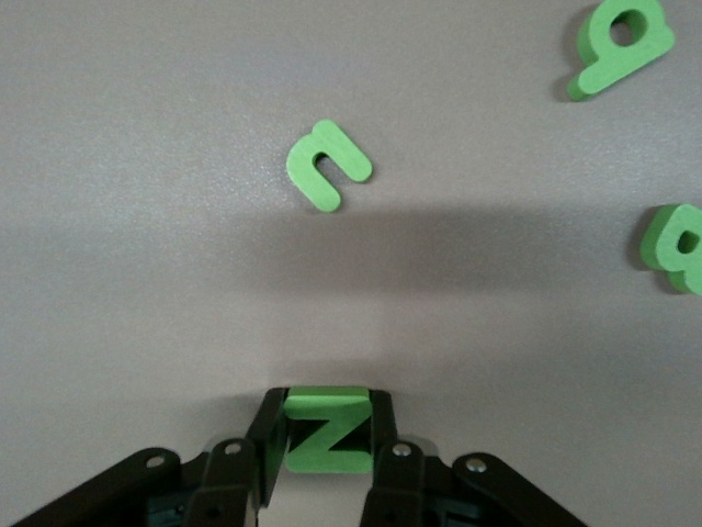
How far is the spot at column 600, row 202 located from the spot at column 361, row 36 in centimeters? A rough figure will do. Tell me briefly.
About 10 centimeters, straight-line.
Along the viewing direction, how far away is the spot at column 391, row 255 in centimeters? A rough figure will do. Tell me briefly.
The spot at column 391, row 255 sits about 15 centimeters away.
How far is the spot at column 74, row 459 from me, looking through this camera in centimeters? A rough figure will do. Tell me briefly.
The camera is 16 centimeters from the spot at column 74, row 459.
